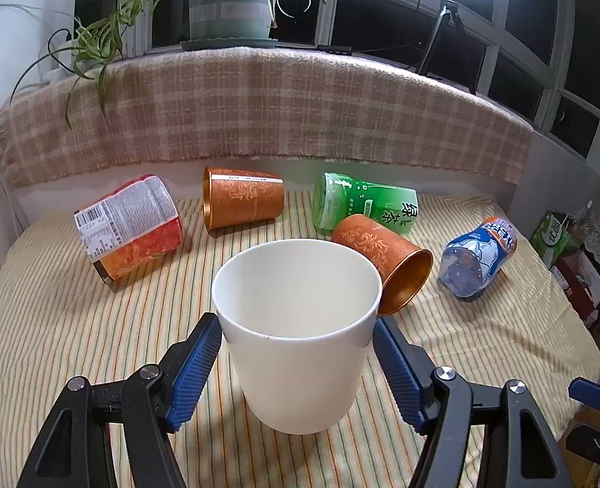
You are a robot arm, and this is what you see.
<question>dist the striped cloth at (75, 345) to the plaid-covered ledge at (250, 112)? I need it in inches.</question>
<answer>11.9in.</answer>
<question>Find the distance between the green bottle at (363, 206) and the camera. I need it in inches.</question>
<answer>11.3in.</answer>
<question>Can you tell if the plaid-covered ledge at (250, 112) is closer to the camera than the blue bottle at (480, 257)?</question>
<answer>No.</answer>
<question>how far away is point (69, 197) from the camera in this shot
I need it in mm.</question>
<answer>281mm.</answer>
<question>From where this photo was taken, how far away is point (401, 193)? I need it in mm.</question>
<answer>297mm.</answer>
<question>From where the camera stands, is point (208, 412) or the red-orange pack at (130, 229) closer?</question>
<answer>Point (208, 412).</answer>
